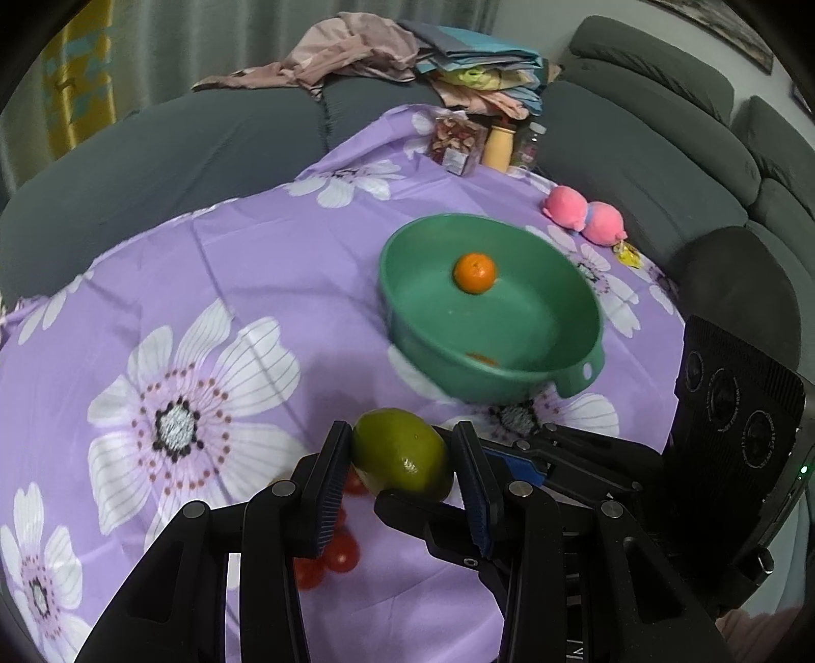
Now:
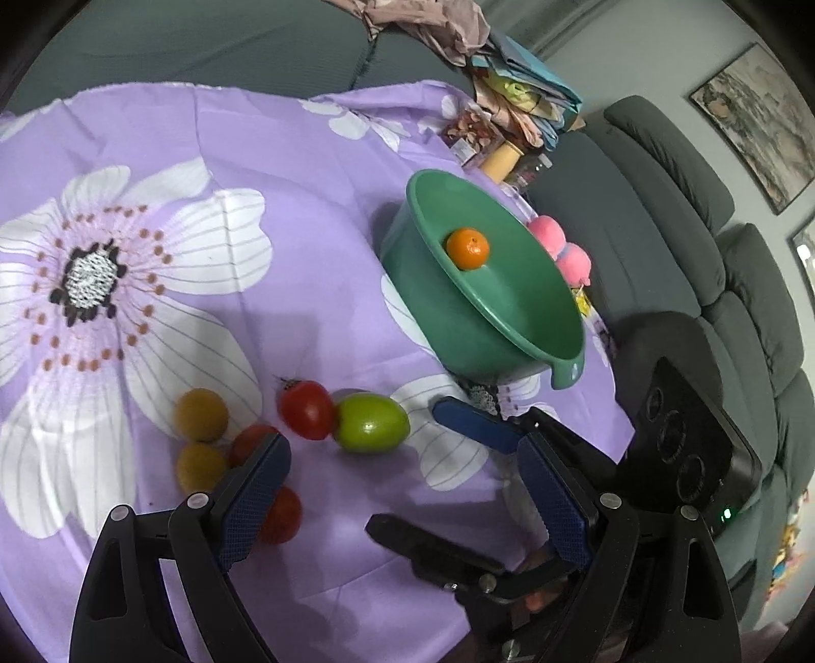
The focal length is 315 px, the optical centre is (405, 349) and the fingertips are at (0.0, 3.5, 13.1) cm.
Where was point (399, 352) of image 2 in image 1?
[418, 407]
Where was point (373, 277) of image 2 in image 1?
[381, 353]
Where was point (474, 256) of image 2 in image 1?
[481, 279]
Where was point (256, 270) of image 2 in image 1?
[291, 380]
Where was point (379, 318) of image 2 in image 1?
[394, 385]
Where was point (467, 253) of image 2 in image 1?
[473, 279]
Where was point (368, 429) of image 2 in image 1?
[408, 464]
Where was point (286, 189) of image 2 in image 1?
[295, 298]
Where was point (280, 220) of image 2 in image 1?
[296, 330]
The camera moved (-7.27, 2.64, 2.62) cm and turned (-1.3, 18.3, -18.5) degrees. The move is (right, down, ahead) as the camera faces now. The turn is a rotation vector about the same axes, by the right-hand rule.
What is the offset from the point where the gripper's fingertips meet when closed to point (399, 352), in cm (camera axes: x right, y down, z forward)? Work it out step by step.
In image 1: (418, 407)
Lens distortion: small
Corrected for the turn = (418, 407) rotated by (1.3, -18.3, 18.5) degrees = (298, 387)
Parallax in x = 298 - 399 = -101 px
Pixels from centre = 298 - 405 = -107 px
Depth = (focal length * move right - pixels from centre * move ahead) / parallax = (315 * (-7.27) - (-107) * 2.62) / (-101) = (-2290.05 - (-280.34)) / (-101) = -2009.71 / (-101) = 19.9 cm
Right of the camera = (x - centre x) * depth / focal length = (399 - 405) * 19.9 / 315 = -0.4 cm
Down from the camera = (y - centre y) * depth / focal length = (352 - 349) * 19.9 / 315 = 0.2 cm
Offset = (right, down, depth) - fingertips = (-0.4, 0.2, 19.9) - (0.0, 3.5, 13.1) = (-0.4, -3.3, 6.8) cm
Between the fingers? no
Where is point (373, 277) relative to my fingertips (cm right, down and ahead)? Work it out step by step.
In image 1: (381, 353)
Lens distortion: small
Corrected for the turn = (381, 353) rotated by (1.3, -18.3, 18.5) degrees = (277, 320)
Parallax in x = 277 - 373 = -96 px
Pixels from centre = 277 - 405 = -128 px
Depth = (focal length * move right - pixels from centre * move ahead) / parallax = (315 * (-7.27) - (-128) * 2.62) / (-96) = (-2290.05 - (-335.36)) / (-96) = -1954.69 / (-96) = 20.4 cm
Right of the camera ~ -2.2 cm
Down from the camera ~ -4.8 cm
Offset = (right, down, depth) - fingertips = (-2.2, -4.8, 20.4) - (0.0, 3.5, 13.1) = (-2.2, -8.3, 7.3) cm
Between the fingers? no
